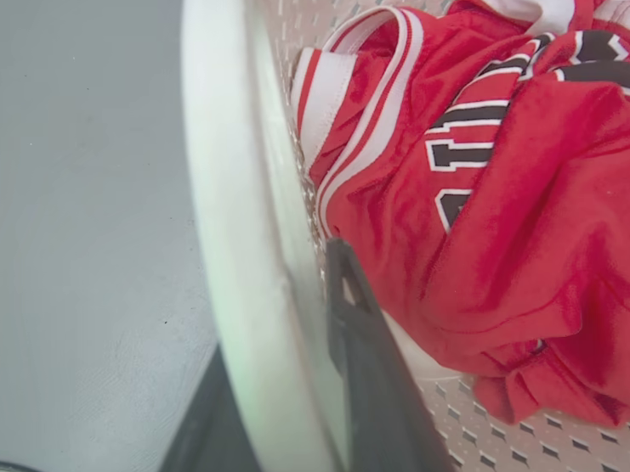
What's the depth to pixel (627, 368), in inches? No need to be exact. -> 6 inches.
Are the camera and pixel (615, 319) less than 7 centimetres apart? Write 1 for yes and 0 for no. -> 0
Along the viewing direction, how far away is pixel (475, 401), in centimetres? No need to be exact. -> 20 centimetres.
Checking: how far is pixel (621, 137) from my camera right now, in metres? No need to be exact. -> 0.17 metres.
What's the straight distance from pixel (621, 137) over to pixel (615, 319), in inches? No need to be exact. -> 3 inches.
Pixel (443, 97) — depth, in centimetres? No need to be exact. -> 19 centimetres.
